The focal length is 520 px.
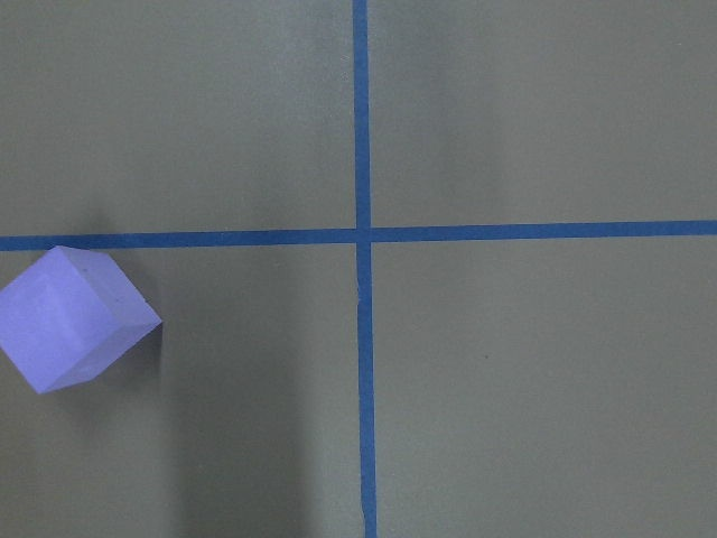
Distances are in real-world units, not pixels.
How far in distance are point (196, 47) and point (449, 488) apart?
0.347 metres

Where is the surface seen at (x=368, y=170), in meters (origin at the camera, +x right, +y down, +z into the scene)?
(0.006, -0.066, 0.354)

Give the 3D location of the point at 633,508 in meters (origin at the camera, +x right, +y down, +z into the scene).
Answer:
(0.185, 0.163, 0.347)

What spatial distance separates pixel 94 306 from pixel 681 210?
0.380 m

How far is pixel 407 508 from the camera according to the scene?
347mm

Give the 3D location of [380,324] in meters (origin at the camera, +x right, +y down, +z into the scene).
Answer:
(0.015, 0.039, 0.351)

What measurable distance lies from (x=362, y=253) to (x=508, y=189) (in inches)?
4.29

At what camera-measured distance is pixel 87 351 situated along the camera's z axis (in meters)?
0.287

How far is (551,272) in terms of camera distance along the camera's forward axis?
35.2 centimetres

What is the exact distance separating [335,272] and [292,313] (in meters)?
0.040

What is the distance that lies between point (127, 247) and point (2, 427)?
0.148 m

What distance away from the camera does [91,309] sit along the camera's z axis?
28.8 centimetres

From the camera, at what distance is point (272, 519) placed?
0.346 metres

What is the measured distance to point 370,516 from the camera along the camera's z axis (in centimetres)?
34.6

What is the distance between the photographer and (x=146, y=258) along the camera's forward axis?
1.156ft

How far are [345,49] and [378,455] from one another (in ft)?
0.912

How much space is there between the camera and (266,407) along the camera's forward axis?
0.349 m

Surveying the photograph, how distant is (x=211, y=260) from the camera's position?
1.155ft
